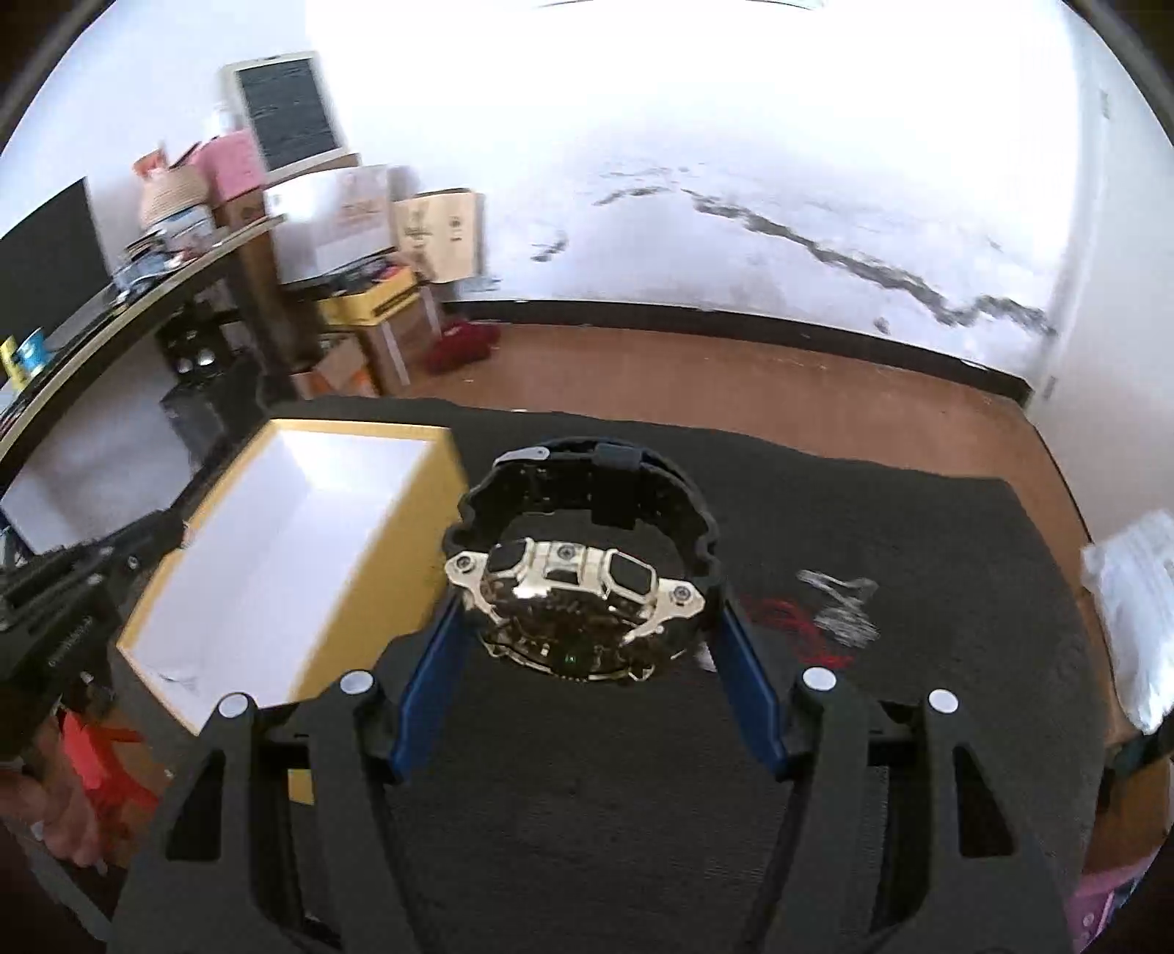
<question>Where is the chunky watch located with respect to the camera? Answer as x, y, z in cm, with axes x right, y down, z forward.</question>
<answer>-0.6, 2.5, 8.6</answer>
